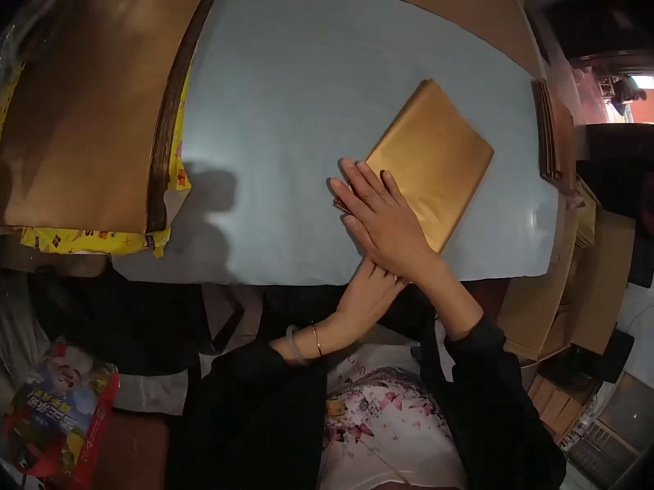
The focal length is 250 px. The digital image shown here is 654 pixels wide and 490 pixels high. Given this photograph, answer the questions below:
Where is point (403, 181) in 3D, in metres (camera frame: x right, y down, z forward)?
(0.103, -0.085, 0.320)

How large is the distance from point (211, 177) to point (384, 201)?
21.3cm

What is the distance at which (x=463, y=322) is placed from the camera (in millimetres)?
300

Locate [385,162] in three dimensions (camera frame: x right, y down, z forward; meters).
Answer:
(0.078, -0.109, 0.314)

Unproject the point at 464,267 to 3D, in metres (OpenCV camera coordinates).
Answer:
(0.233, 0.037, 0.378)

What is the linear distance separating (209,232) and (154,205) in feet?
0.265

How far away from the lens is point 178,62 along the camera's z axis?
21.4 cm

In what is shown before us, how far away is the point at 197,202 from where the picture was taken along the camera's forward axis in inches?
10.61

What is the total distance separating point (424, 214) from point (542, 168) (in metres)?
0.382

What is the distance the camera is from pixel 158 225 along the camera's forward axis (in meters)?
0.259

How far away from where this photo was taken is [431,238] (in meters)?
0.337

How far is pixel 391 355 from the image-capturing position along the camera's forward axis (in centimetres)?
37.1

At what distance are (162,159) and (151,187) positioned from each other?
0.036 m

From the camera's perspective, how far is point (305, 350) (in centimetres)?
31.8

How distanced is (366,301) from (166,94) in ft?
1.233

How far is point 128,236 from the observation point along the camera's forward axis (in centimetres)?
24.6

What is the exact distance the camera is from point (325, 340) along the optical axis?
323 millimetres
